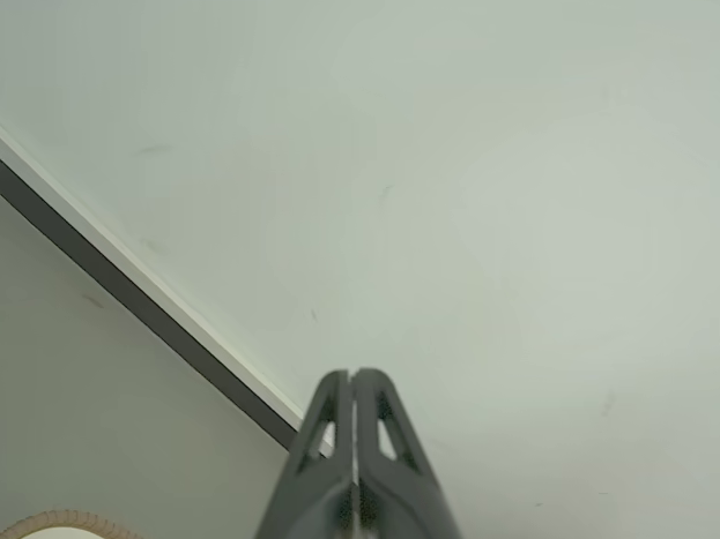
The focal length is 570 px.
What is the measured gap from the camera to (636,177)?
62.6 centimetres

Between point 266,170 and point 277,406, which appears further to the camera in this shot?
point 277,406

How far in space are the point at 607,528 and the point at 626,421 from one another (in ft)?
0.769

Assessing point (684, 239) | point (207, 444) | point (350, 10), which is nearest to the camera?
point (350, 10)

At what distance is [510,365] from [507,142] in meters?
0.296

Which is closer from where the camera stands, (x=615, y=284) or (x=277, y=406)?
(x=615, y=284)

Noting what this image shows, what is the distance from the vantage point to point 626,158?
0.618 m

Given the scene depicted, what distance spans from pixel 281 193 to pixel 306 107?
0.101 metres

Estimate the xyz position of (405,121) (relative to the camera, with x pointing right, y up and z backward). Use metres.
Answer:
(0.047, 0.153, -0.618)

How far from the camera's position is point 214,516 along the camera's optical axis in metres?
0.670

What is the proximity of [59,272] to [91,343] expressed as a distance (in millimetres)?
101

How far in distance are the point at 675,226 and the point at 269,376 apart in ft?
1.778

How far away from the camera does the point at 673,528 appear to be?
0.869 meters

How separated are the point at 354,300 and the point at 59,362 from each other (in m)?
0.358

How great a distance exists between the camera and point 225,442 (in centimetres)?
76.1

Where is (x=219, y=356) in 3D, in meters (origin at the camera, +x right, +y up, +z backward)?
(-0.195, -0.121, -0.768)

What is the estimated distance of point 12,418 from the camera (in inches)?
21.23

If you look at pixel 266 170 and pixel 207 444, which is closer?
pixel 266 170

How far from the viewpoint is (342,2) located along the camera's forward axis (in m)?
0.572

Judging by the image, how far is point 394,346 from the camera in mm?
751

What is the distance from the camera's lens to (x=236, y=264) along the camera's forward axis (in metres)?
0.713

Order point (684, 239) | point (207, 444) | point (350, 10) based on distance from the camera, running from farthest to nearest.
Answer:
point (207, 444) → point (684, 239) → point (350, 10)

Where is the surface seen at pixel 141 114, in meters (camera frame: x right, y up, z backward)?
(-0.240, 0.169, -0.634)
